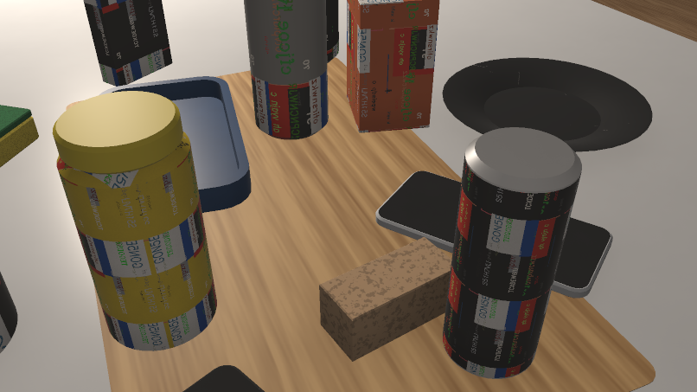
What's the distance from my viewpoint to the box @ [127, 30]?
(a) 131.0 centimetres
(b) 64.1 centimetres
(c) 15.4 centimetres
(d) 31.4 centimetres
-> (b)
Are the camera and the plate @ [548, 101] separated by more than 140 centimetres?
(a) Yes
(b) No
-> (b)
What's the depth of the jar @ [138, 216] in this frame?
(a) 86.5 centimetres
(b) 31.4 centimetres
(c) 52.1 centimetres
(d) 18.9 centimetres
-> (b)
